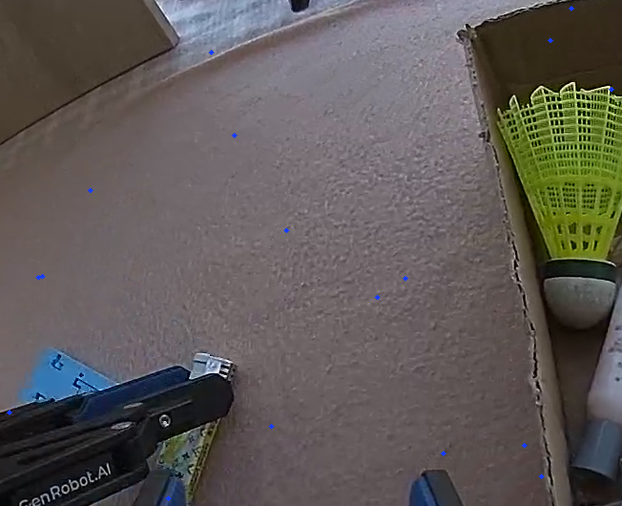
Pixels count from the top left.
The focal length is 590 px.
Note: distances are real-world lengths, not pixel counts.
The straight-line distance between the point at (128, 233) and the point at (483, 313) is 221mm.
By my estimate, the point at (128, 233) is 349mm from the camera.
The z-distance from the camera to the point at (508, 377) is 208mm.
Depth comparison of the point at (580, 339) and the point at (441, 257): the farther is the point at (441, 257).
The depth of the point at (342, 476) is 215mm.
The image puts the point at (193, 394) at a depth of 223mm.
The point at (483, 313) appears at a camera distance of 226mm.
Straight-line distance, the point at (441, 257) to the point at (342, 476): 100mm.
